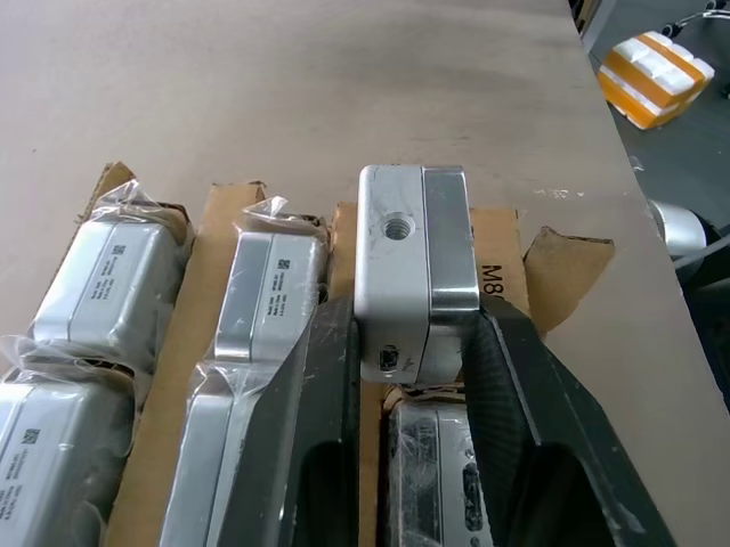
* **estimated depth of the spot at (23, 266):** 6.4 in.
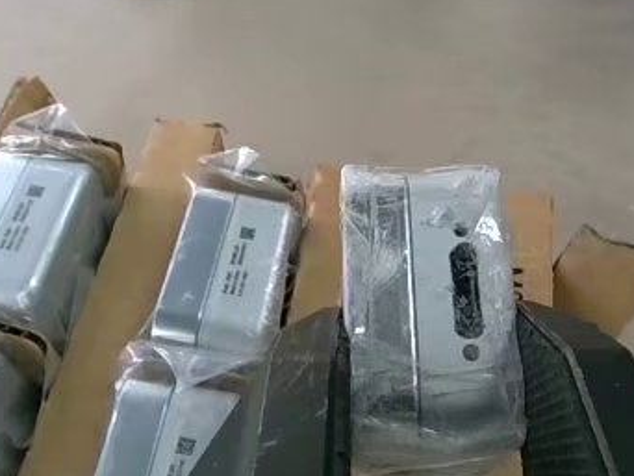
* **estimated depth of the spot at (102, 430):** 5.6 in.
